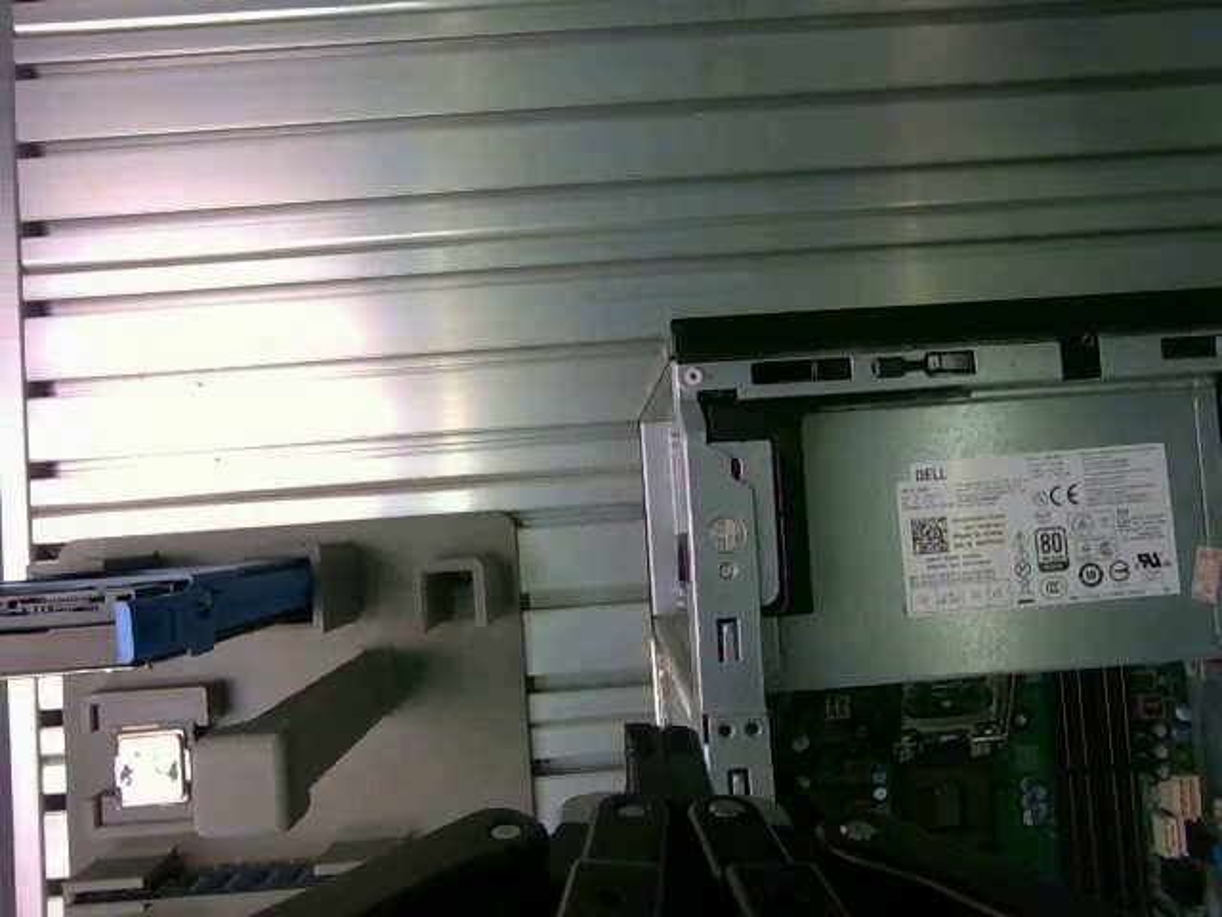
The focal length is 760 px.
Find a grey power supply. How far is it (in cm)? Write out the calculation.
Position in the image: (993, 554)
Edges: (984, 392), (1006, 669)
Span in the image = √((1006 - 984)² + (669 - 392)²) = 278 px
Real span ≈ 7.7 cm
Distance = focal length × real span / span in the image = 760 × 7.7 / 278 = 21.1 cm
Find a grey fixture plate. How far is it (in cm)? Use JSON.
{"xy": [384, 767], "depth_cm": 35.5}
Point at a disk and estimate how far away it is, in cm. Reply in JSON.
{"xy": [182, 608], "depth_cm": 22.0}
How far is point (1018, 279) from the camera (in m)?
0.375
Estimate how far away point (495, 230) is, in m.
0.373
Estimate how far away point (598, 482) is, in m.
0.368
